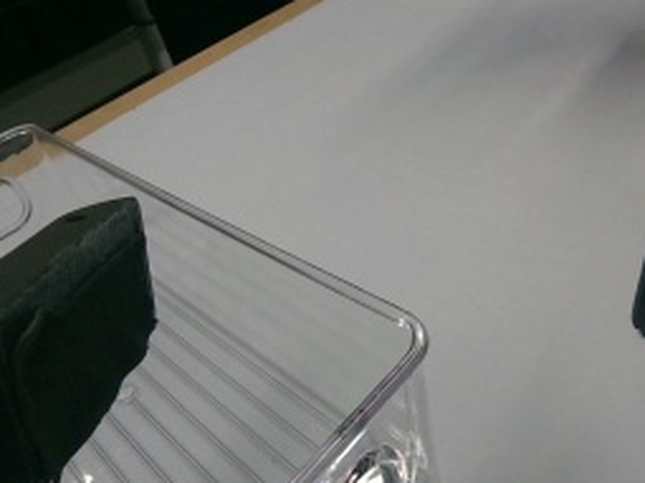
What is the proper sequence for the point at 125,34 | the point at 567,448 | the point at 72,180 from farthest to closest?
the point at 125,34, the point at 72,180, the point at 567,448

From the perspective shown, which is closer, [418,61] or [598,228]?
[598,228]

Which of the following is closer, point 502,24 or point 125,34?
point 502,24

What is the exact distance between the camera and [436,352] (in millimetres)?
206

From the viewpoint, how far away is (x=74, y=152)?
258mm

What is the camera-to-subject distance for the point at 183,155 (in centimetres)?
38.8

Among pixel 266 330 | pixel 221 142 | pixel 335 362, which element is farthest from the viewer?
pixel 221 142

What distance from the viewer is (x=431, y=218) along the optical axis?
0.271m

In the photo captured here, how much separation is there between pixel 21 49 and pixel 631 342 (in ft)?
6.542

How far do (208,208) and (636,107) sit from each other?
255 mm

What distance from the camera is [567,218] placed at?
0.248m

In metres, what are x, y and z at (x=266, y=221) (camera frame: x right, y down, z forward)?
(-0.030, -0.011, 0.302)

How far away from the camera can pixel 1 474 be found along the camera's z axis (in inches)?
2.72

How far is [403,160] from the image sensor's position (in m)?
0.318

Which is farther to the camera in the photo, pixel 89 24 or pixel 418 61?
pixel 89 24

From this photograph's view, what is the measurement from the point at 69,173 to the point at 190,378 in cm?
14.0

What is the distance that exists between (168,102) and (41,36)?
1.605 metres

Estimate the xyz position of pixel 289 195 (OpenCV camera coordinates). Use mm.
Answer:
(-18, -26, 317)

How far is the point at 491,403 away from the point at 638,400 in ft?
0.154

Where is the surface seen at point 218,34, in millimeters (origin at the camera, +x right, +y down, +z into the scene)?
(-463, -934, 2510)

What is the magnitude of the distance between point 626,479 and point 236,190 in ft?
0.814

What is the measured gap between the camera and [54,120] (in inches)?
68.64

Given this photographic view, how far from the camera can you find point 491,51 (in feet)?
1.344
